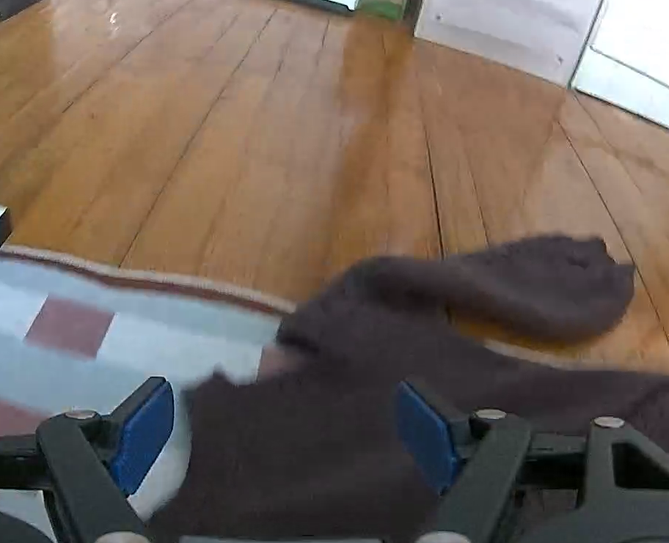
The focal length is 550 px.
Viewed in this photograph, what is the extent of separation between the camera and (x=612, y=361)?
597 mm

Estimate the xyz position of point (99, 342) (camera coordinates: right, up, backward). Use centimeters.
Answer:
(-20.6, -6.2, -44.8)

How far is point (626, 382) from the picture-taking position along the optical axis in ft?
1.745

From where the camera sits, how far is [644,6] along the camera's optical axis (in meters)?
1.180

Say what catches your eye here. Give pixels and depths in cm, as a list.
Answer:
- dark brown fleece garment (347,439): 42.5 cm

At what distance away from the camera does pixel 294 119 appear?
32.58 inches

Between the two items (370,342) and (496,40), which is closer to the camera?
(370,342)

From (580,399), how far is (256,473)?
33.2cm

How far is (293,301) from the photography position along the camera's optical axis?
54.9 centimetres

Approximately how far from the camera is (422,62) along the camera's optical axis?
3.861 feet

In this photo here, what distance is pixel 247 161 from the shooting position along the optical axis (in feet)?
2.346

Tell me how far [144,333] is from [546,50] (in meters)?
1.298

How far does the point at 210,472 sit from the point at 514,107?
1015mm

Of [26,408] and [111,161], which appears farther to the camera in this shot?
[111,161]

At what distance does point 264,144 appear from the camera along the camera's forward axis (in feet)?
2.483

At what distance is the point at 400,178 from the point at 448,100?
37.2 centimetres

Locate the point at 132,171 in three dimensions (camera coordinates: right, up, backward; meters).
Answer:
(-0.252, 0.127, -0.649)

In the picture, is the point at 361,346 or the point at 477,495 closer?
the point at 477,495
